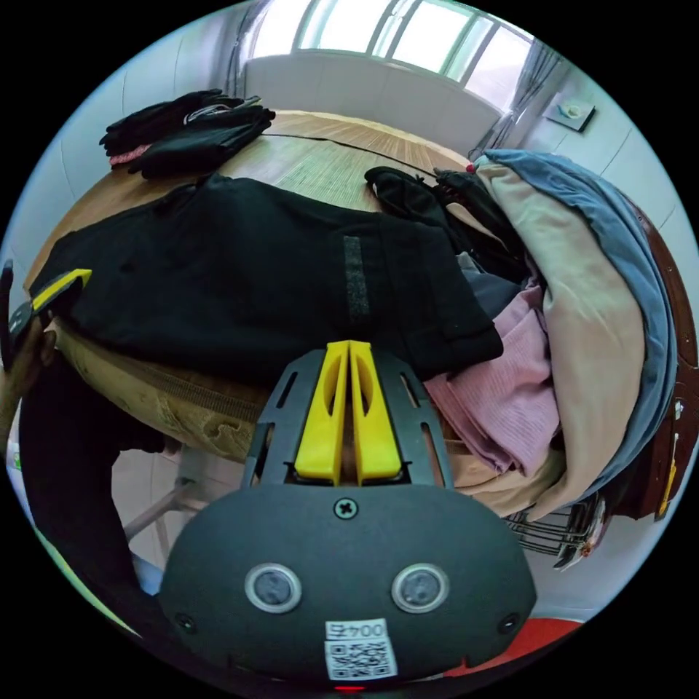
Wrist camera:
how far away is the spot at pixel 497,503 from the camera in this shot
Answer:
Approximately 0.234 m.
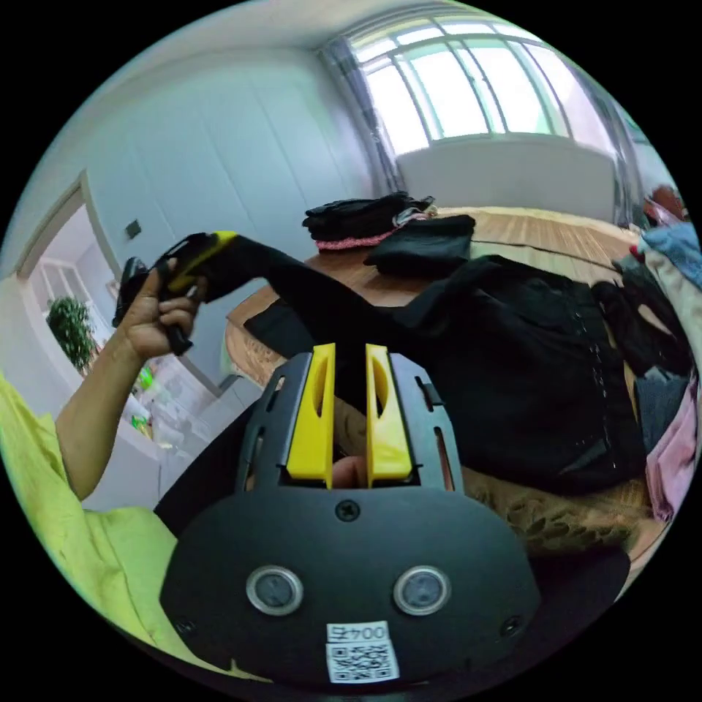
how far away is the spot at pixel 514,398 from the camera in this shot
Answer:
Approximately 0.194 m.
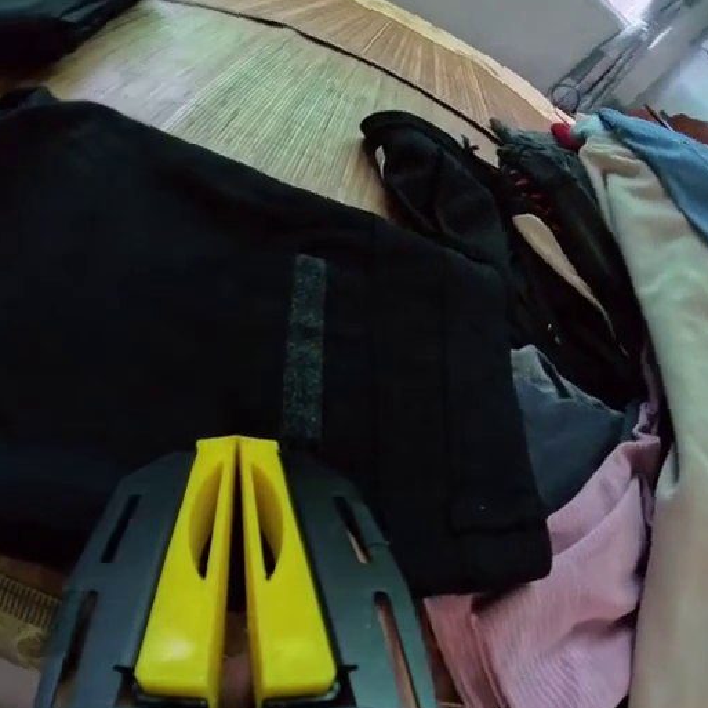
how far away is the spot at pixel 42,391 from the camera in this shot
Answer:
Approximately 0.123 m.
